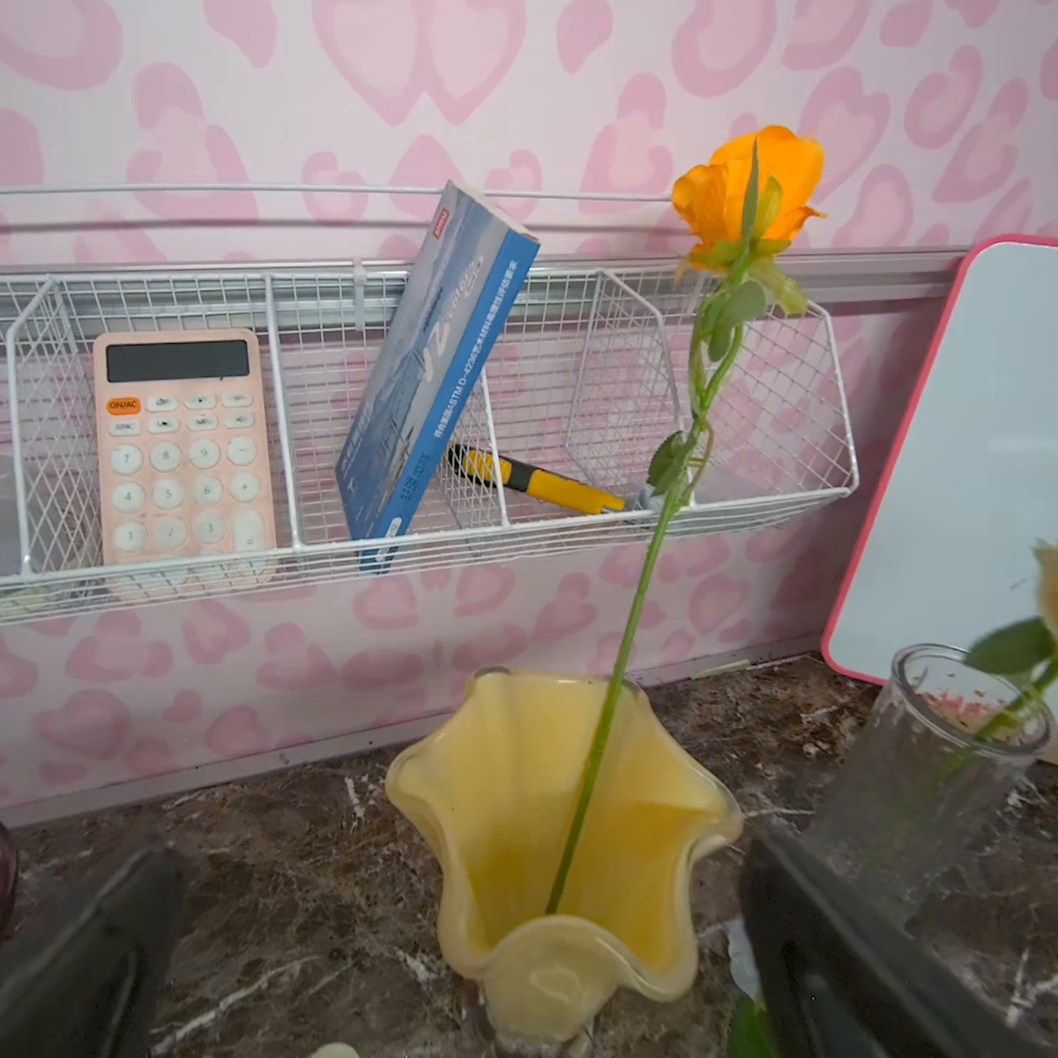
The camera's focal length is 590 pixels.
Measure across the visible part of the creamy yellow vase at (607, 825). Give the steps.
Real span ≈ 12.9 cm
Edges: (441, 889), (720, 782)
Span in pixels = √((720 − 441)² + (889 − 782)²) = 299 px
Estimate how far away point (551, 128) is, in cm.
37.9
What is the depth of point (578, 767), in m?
0.32
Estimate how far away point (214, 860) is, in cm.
46.5
